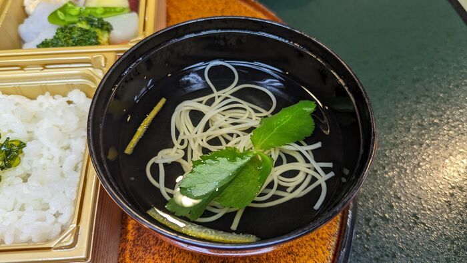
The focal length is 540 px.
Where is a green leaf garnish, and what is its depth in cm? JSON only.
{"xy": [240, 166], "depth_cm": 21.8}
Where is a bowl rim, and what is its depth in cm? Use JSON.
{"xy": [219, 244], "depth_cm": 18.9}
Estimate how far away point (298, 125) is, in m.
0.235
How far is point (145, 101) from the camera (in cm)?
25.4
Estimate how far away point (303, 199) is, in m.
0.226
